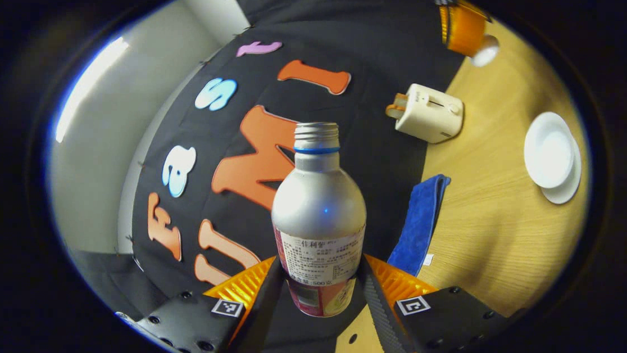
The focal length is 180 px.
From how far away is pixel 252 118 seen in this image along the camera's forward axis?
0.564 meters

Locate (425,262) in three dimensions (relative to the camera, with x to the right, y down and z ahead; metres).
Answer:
(0.220, 0.190, 0.266)

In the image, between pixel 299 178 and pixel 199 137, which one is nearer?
pixel 299 178

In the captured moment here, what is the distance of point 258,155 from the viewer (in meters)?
0.522

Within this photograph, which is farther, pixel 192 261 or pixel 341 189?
pixel 192 261

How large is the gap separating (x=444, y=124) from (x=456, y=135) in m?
0.053

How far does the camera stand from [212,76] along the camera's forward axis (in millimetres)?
672

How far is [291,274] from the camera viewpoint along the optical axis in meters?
0.108

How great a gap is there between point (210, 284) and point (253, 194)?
39.5 centimetres

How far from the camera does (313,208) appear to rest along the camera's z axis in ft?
0.300

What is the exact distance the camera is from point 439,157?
409mm

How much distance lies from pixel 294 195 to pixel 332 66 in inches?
25.43

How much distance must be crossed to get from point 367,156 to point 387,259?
0.353 metres

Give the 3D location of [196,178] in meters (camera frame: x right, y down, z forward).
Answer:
(-0.408, 0.004, 0.535)

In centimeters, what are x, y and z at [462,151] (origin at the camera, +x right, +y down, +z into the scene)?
(32.4, -6.5, 28.8)

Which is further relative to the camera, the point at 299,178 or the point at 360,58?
the point at 360,58

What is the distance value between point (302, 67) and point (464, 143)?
0.611m

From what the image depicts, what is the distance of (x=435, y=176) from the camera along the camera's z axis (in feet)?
1.126

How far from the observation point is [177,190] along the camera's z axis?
52.7 centimetres

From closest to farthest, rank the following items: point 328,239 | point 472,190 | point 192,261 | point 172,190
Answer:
point 328,239, point 472,190, point 192,261, point 172,190

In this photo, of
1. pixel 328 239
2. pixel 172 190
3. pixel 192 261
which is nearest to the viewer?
pixel 328 239

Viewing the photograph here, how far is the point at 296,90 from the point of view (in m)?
0.576

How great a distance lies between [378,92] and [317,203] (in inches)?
22.91
